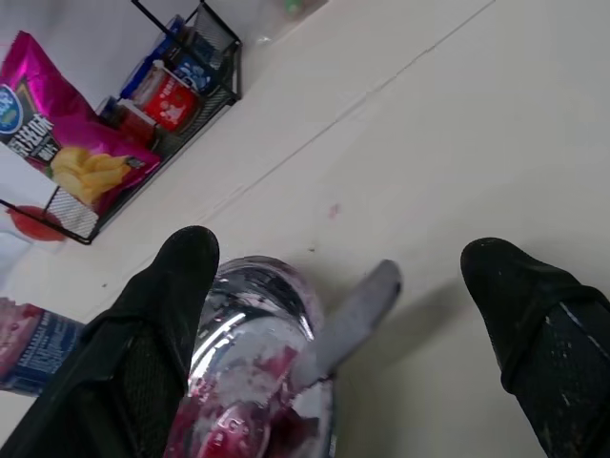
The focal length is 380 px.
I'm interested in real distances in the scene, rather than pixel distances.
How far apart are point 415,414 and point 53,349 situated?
9.86 inches

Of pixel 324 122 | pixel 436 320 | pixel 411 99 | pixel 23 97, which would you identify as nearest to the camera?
pixel 436 320

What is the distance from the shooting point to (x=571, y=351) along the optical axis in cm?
6.2

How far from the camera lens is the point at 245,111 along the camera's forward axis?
1.148 feet

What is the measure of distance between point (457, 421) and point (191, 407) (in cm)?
12.5

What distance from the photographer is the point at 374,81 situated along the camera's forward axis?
22.0cm

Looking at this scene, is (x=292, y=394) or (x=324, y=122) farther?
(x=324, y=122)

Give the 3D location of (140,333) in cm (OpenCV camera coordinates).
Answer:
(-2.6, 1.7, 6.1)

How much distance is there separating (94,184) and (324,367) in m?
0.442

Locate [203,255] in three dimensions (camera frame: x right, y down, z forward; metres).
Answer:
(-0.023, 0.006, 0.090)

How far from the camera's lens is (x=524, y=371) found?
0.075 meters

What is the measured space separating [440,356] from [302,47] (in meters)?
0.305

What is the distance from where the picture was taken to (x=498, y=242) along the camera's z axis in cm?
9.2

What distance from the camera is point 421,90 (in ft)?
0.606

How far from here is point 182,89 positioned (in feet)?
1.443

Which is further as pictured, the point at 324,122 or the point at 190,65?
the point at 190,65

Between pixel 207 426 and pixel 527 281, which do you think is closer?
pixel 527 281

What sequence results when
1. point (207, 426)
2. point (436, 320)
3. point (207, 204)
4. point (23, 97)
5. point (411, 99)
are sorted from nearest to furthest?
point (436, 320), point (207, 426), point (411, 99), point (207, 204), point (23, 97)

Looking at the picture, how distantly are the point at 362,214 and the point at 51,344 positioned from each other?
0.759ft

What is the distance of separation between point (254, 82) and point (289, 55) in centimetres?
4.6

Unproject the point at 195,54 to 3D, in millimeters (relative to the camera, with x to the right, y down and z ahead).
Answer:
(-112, -187, 398)

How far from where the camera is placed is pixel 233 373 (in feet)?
0.548

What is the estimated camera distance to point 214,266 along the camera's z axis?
0.097m
